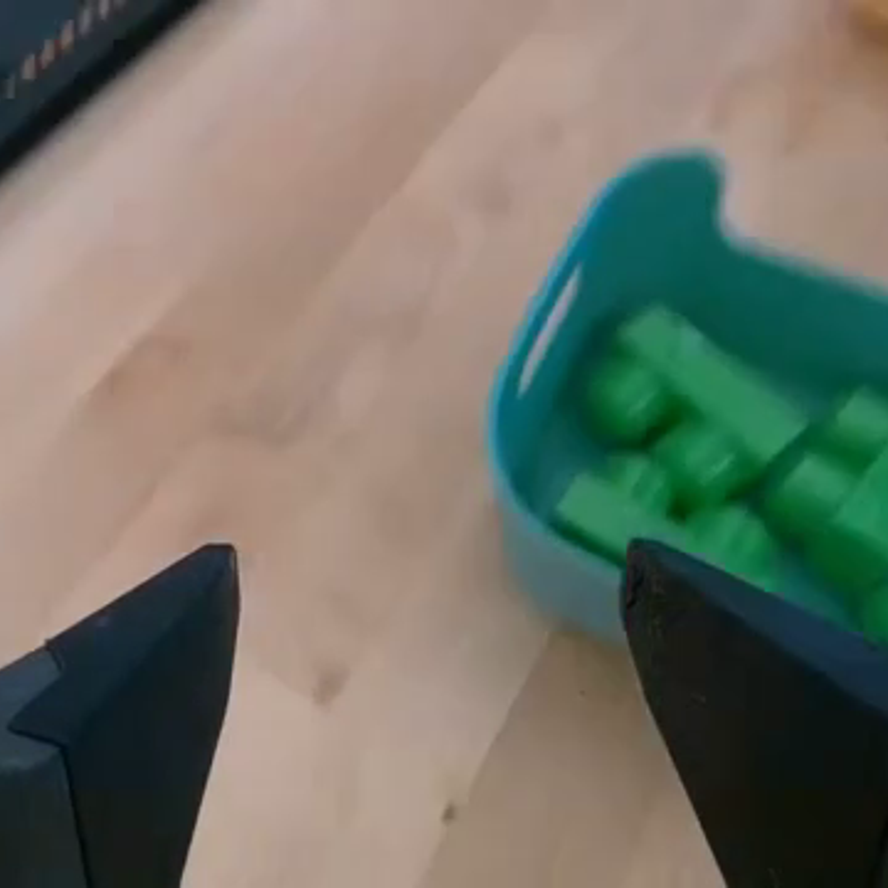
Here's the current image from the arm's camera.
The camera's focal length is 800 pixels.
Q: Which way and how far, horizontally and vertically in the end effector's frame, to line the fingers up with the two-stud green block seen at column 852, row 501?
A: right by 13.3 cm, down by 3.7 cm
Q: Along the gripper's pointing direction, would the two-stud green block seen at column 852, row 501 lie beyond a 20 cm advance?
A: no
